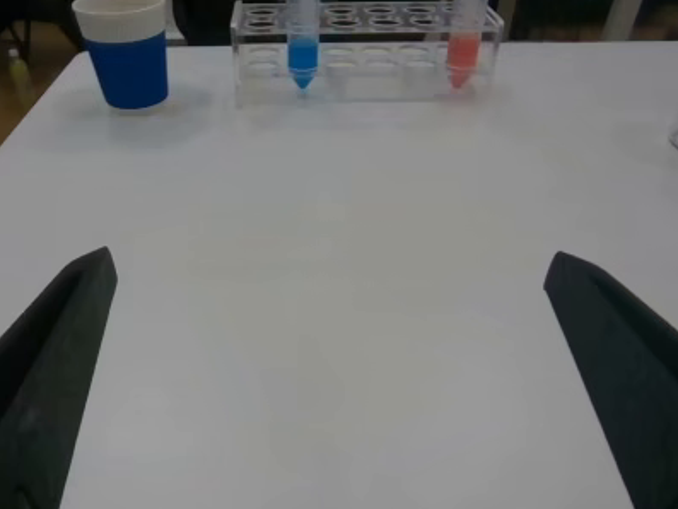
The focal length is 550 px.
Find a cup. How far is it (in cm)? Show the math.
Location: (120, 16)
Opposite edges: (87, 51), (164, 48)
Apparent size = √((164 − 87)² + (51 − 48)²) = 77 px
Real size ≈ 6.4 cm
Distance = focal length × real size ÷ apparent size = 550 × 6.4 ÷ 77 = 45.7 cm
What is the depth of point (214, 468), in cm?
24.3
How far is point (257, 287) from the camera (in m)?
0.330
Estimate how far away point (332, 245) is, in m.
0.359
